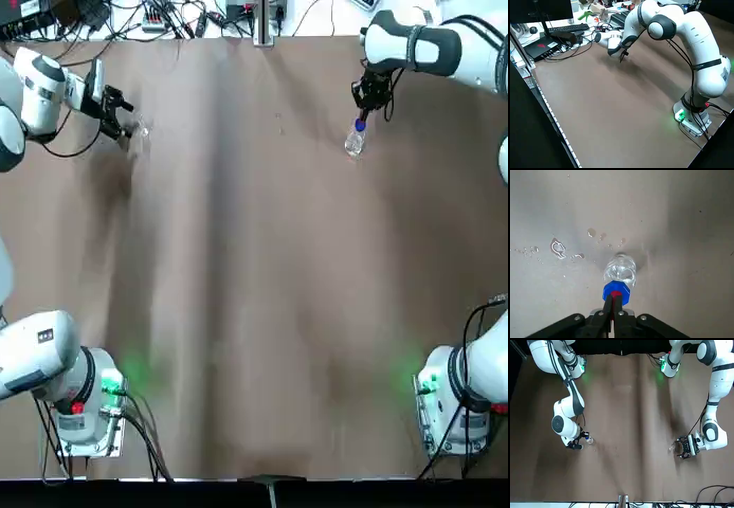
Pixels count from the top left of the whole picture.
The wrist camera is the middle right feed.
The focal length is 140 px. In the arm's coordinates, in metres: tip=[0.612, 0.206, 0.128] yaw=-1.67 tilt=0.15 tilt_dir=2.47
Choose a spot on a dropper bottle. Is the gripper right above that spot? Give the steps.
Dropper bottle: pixel (618, 274)
Going straight down, the gripper lands at: (619, 282)
Gap right in the image ≈ -0.002 m
Gap up in the image ≈ 0.009 m
Image right, in the arm's axes = (cos(yaw), sin(yaw)) = (cos(-1.67), sin(-1.67)) = (-0.099, -0.995)
Image up, in the arm's axes = (-sin(yaw), cos(yaw)) = (0.995, -0.099)
Move = gap right × image right + gap up × image up = -0.002 × (-0.099, -0.995) + 0.009 × (0.995, -0.099) = (0.009, 0.001) m
New position = tip + move = (0.612, 0.206) + (0.009, 0.001) = (0.621, 0.207) m
Distance to move = √(0.009² + 0.001²) = 0.009 m
Lined up (within 0.02 m)? 0.009 < 0.02, so yes
